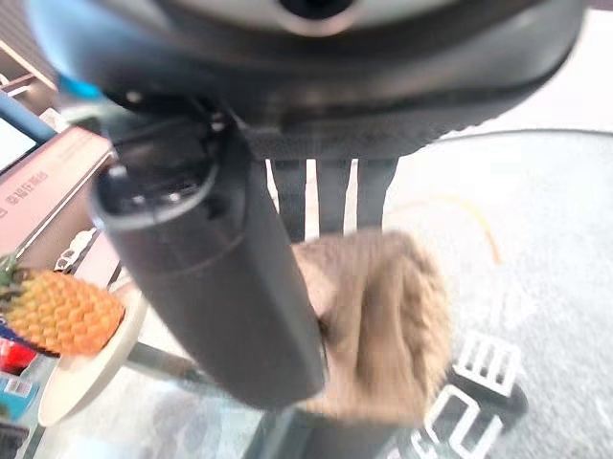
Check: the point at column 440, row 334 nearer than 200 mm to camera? yes
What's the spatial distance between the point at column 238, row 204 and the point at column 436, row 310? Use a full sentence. The distance separating the point at column 238, row 204 and the point at column 436, row 310 is roughly 79 mm.
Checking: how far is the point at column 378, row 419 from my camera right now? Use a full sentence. The depth of the point at column 378, row 419 is 95 mm.
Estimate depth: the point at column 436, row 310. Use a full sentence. The depth of the point at column 436, row 310 is 100 mm.
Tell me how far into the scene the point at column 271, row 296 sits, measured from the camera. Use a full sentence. Seen from the camera, the point at column 271, row 296 lies at a depth of 69 mm.
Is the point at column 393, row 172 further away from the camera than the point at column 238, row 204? yes
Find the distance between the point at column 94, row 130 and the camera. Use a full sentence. The camera sees the point at column 94, row 130 at a depth of 52 mm.
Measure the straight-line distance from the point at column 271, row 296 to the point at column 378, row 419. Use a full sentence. Taking depth into account, the point at column 271, row 296 and the point at column 378, row 419 are 61 mm apart.
